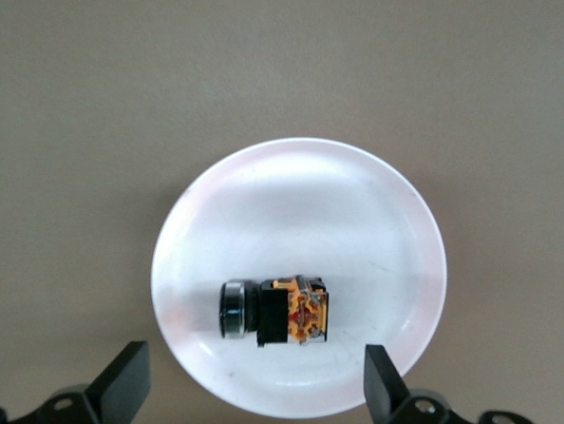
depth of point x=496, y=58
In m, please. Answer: 0.228 m
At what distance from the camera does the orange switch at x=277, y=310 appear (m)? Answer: 0.219 m
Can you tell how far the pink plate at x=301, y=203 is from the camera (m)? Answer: 0.238 m
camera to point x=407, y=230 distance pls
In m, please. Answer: 0.237 m
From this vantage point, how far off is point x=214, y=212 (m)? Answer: 0.235 m
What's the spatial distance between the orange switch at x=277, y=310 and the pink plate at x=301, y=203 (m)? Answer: 0.068 m
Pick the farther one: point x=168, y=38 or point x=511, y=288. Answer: Point x=511, y=288
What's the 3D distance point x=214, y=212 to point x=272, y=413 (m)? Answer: 0.140 m
